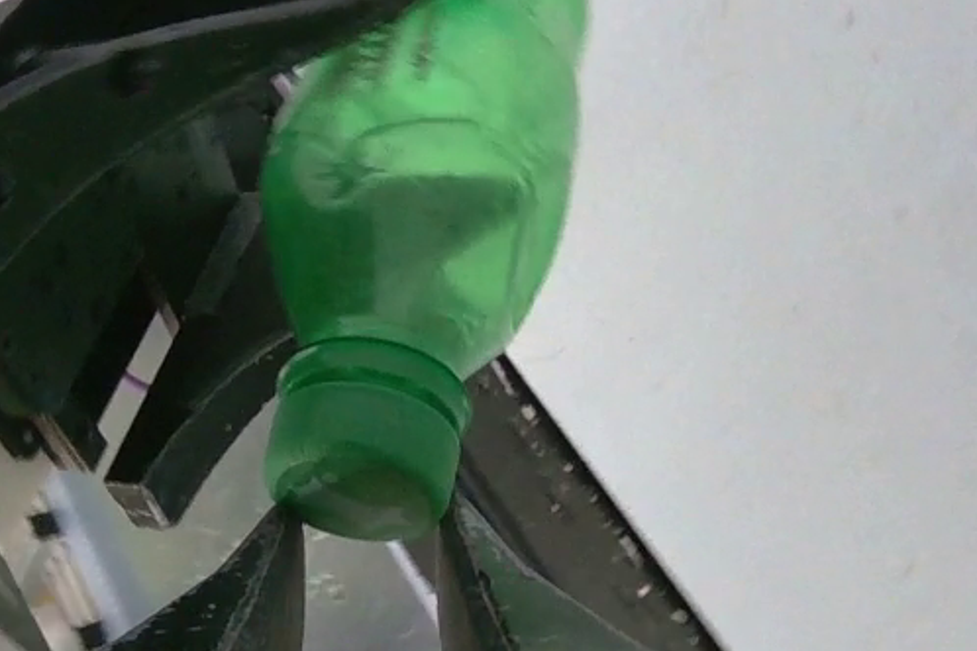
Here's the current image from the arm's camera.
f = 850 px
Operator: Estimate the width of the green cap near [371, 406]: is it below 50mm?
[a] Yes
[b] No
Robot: a
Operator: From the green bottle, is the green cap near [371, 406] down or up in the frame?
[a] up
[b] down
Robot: b
